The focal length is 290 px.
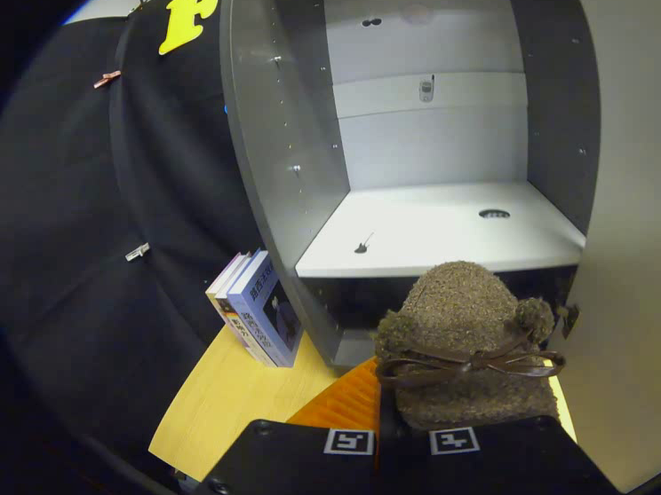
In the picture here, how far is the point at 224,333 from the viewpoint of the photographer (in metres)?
0.690

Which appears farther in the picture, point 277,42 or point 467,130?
point 467,130

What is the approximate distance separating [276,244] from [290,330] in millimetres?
333

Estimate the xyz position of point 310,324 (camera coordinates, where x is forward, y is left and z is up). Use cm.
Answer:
(37.1, 3.0, -11.4)

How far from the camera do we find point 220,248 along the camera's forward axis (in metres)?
0.817

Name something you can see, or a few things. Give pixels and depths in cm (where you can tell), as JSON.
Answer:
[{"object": "shoe cabinet", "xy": [442, 123], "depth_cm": 43.1}, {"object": "orange ribbed mat", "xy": [345, 403]}, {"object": "brown fuzzy shoe", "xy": [465, 345]}, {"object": "wooden table", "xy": [229, 398], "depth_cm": 50.3}, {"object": "white shelf", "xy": [442, 234], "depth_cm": 33.5}]

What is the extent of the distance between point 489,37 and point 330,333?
0.617 m

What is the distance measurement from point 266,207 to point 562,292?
1.220 ft

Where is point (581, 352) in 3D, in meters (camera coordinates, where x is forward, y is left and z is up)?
(0.214, -0.265, -0.145)

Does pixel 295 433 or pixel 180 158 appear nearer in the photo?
pixel 295 433

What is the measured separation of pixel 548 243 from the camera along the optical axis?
10.09 inches

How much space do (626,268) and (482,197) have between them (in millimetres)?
287

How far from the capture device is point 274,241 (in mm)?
309

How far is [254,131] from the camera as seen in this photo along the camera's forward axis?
10.35 inches

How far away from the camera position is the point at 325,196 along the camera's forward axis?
1.441 ft

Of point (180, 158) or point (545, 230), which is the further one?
point (180, 158)

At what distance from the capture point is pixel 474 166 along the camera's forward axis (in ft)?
1.496

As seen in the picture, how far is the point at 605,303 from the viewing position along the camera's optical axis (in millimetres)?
177
